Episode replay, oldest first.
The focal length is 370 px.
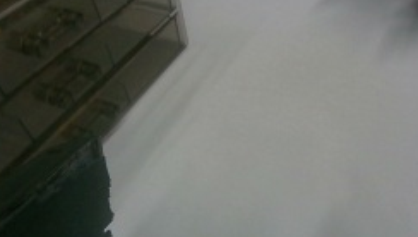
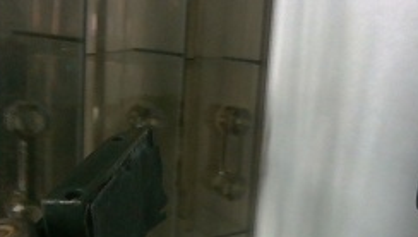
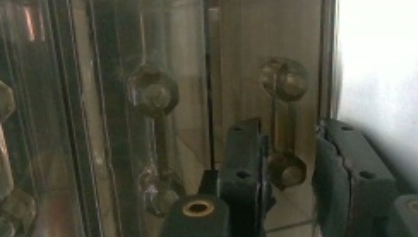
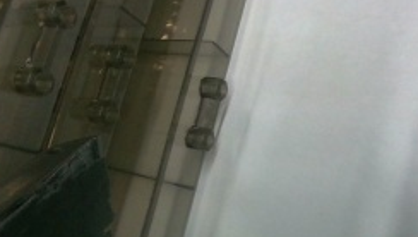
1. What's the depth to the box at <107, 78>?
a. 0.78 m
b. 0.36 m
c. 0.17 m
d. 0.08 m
c.
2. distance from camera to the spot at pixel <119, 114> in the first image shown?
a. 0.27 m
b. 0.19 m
a.
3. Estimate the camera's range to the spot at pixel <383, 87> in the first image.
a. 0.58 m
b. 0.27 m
b.
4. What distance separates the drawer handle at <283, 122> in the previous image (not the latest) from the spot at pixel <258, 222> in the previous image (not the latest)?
0.03 m
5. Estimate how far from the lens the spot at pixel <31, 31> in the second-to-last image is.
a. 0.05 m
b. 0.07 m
b.
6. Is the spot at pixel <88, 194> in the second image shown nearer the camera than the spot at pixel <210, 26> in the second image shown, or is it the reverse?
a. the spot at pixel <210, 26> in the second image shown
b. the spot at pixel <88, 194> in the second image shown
b.
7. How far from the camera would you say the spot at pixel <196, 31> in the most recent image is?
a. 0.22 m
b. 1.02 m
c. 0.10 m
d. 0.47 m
a.
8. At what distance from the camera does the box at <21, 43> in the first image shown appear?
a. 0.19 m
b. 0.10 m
a.
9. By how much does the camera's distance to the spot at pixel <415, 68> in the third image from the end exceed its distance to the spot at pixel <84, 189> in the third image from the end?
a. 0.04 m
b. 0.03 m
b.
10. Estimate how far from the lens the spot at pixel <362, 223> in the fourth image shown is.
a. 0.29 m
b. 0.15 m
b.
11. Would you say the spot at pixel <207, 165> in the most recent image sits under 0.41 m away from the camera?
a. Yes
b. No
a.
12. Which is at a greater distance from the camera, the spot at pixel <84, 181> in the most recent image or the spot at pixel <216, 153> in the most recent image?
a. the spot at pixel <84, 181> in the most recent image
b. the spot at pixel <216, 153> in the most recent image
b.
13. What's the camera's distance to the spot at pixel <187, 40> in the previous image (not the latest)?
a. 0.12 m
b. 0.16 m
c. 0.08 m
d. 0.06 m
c.
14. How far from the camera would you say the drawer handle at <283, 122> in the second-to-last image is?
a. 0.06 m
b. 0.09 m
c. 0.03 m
b.
